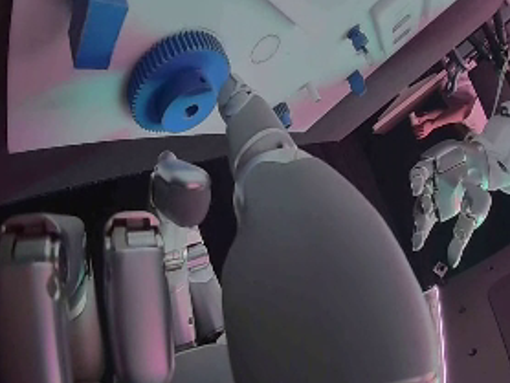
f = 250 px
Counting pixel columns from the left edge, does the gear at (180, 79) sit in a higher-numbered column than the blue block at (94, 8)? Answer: Yes.
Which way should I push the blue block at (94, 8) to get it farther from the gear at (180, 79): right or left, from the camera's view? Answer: Left.
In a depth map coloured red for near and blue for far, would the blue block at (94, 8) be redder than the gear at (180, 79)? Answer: Yes.
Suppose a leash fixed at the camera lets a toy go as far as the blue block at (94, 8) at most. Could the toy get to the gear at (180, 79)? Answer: No.
